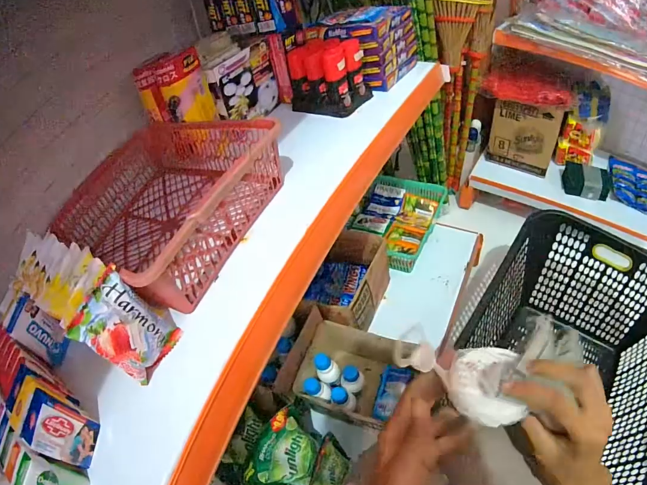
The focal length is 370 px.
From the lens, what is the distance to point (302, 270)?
1.187 feet

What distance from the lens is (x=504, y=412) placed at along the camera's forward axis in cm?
24.0

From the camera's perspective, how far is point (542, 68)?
956 mm

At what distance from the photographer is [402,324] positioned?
0.797 m

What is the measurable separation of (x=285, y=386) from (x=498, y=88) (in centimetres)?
94.9

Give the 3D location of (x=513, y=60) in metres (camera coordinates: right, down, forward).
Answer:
(0.602, -0.652, 1.027)

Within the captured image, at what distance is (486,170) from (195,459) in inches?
43.46

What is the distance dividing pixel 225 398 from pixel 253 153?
8.97 inches

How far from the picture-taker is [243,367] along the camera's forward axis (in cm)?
30.4

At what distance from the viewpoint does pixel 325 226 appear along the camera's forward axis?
38.5 cm

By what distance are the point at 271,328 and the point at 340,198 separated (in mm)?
160

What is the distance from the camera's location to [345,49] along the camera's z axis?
1.630 feet

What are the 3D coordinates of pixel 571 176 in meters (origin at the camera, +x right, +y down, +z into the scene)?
(0.770, -0.236, 0.964)

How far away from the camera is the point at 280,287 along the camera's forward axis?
339 millimetres

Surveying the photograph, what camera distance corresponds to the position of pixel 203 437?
0.264 meters

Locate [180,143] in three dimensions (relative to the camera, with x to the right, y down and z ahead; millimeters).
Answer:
(-211, -144, 491)
